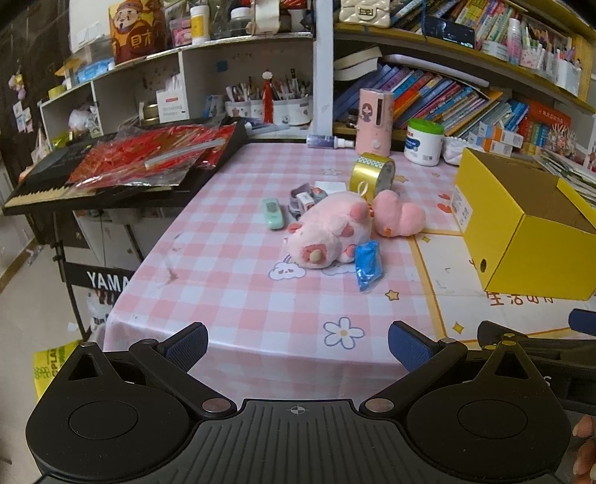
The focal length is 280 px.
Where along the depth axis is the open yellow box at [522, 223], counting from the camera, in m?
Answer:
Around 0.226 m.
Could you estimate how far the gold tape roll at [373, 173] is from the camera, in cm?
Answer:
Around 39.3 cm.
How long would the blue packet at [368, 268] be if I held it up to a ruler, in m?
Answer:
Around 0.046 m.
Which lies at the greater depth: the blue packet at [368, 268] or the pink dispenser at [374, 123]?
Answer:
The pink dispenser.
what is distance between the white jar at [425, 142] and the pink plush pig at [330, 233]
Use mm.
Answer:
Around 435 mm.
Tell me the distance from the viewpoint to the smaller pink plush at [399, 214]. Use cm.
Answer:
Around 35.1 cm.
